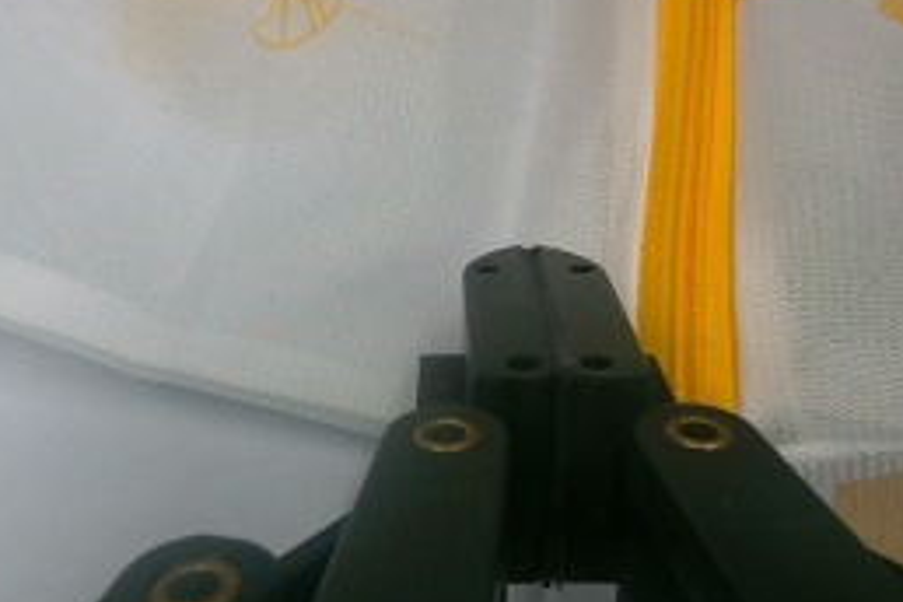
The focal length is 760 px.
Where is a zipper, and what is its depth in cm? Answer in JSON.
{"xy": [687, 309], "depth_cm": 10.0}
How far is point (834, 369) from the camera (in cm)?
9.6
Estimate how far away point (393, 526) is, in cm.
5.5
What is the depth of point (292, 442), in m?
0.105
